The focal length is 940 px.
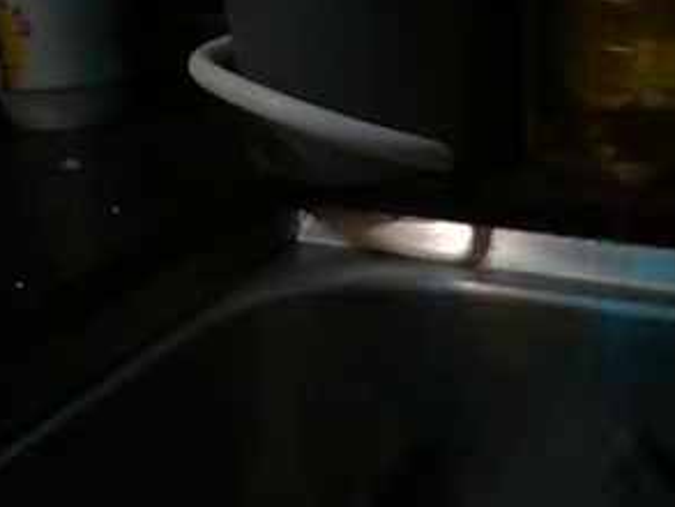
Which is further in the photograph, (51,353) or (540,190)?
(540,190)

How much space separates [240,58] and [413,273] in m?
0.121

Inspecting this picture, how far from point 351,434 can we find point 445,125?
14.0cm

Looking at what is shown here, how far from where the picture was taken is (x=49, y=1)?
0.499 meters

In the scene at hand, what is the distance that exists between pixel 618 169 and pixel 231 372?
18.9 cm

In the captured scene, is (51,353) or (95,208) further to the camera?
(95,208)

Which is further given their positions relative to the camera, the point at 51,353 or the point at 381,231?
the point at 381,231

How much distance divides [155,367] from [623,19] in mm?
241

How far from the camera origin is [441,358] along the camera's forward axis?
15.24 inches

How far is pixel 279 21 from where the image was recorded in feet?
1.290

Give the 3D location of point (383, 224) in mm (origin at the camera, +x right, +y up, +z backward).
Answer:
(20, 13, -405)

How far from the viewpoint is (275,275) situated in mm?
406

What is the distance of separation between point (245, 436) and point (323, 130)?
125 mm

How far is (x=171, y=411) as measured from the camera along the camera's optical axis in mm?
351

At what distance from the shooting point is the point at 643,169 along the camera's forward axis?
0.398 meters

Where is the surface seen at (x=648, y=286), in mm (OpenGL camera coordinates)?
(122, -13, -354)

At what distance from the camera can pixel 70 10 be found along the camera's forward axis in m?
0.504

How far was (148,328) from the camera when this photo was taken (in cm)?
35.7

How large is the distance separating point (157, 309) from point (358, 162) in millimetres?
103

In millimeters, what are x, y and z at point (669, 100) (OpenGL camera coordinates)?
(143, 67, -392)

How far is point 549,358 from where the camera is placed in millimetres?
368
